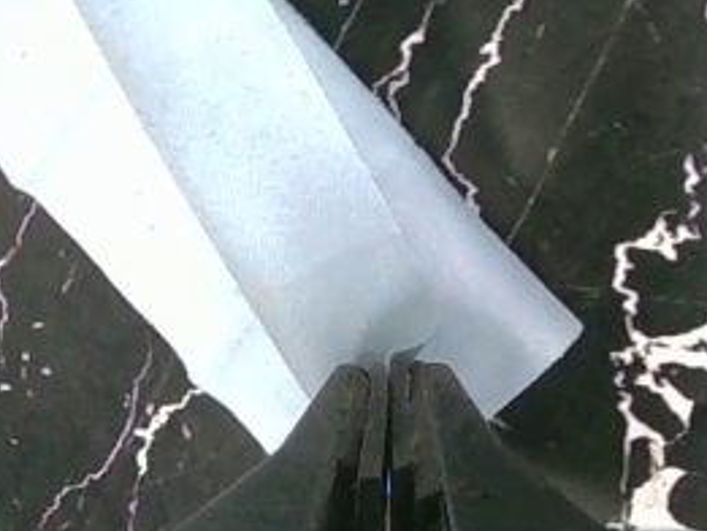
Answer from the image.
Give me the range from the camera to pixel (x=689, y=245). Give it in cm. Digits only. 16.7
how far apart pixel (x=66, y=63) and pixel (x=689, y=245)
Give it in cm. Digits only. 11.6
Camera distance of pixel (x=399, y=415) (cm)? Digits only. 13.3
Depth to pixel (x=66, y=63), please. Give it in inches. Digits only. 7.8
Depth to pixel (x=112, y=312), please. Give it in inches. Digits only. 8.2
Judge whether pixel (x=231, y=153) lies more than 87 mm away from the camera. Yes
